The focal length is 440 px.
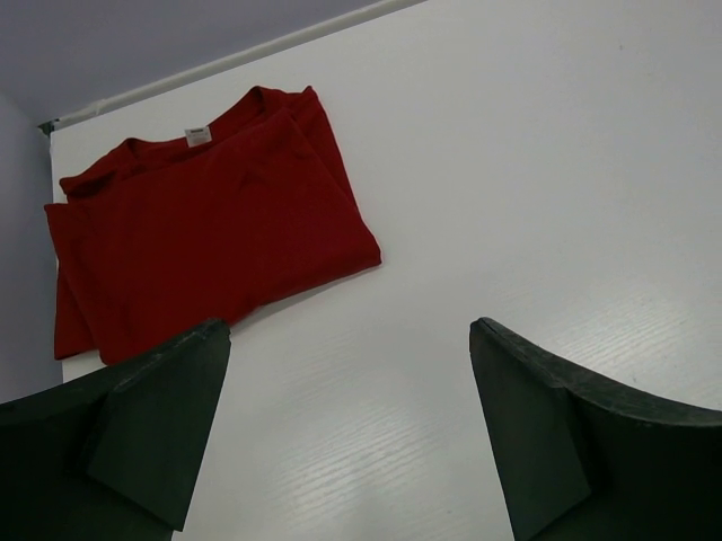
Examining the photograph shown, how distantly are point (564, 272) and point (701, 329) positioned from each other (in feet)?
0.350

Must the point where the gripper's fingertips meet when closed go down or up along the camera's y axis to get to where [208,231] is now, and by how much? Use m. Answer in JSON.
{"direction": "up", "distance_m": 0.058}

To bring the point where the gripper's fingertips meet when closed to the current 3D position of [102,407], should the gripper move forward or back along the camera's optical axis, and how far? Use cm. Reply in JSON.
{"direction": "back", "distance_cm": 6.9}

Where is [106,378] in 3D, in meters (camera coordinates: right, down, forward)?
(-0.055, 0.022, 0.094)

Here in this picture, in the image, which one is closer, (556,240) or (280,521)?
(280,521)

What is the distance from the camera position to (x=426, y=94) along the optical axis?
490 millimetres

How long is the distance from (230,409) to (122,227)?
20.3 centimetres

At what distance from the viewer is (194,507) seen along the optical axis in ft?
1.041

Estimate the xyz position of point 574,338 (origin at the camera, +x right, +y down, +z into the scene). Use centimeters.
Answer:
(16.5, 4.9, 34.4)

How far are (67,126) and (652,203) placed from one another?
2.181 feet

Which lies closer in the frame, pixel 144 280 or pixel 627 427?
pixel 627 427

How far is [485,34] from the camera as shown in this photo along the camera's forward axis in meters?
0.527

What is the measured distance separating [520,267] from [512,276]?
0.012 m

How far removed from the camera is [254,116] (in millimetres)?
491

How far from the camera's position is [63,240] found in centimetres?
39.3

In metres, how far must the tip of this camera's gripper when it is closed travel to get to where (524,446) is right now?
0.068

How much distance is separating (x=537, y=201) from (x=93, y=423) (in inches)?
15.83

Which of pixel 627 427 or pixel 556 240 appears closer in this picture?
pixel 627 427

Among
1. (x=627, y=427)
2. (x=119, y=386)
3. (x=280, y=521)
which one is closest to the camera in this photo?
(x=627, y=427)

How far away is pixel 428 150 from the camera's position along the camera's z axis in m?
0.451

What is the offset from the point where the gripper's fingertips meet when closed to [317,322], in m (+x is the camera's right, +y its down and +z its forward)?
(-0.034, 0.023, 0.226)

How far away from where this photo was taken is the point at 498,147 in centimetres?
44.4

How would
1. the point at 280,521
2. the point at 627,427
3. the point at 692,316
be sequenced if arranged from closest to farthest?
the point at 627,427 < the point at 280,521 < the point at 692,316

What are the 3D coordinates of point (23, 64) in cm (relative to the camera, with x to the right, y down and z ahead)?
(-38.7, -24.1, 49.7)

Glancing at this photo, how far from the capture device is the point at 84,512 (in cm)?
7.6

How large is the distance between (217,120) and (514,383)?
47.9cm

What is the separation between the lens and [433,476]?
310 millimetres
